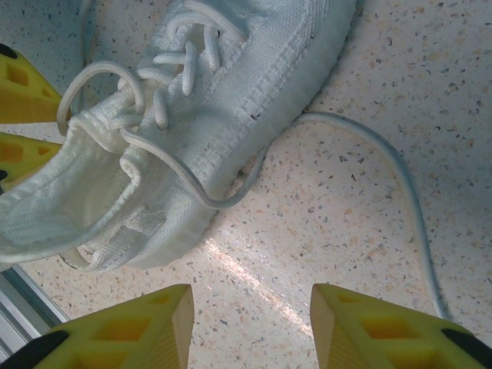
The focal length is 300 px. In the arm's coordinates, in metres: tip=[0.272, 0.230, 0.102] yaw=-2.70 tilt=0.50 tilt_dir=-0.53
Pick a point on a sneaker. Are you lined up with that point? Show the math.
Sneaker: at (231, 100)
Spot straight below the gripper: (296, 237)
Error right in the picture ≈ -0.027 m
Error up in the picture ≈ 0.076 m
Picture right, in the arm's axes = (cos(yaw), sin(yaw)) = (cos(-2.70), sin(-2.70)) = (-0.904, -0.427)
Picture up, in the arm's axes = (-sin(yaw), cos(yaw)) = (0.427, -0.904)
Move = error right × picture right + error up × picture up = -0.027 × (-0.904, -0.427) + 0.076 × (0.427, -0.904) = (0.057, -0.057) m
Target = tip + move = (0.272, 0.230) + (0.057, -0.057) = (0.329, 0.173) m
Length of the move = √(0.057² + (-0.057)²) = 0.081 m
Lined up (within 0.02 m)? 0.081 ≥ 0.02, so no
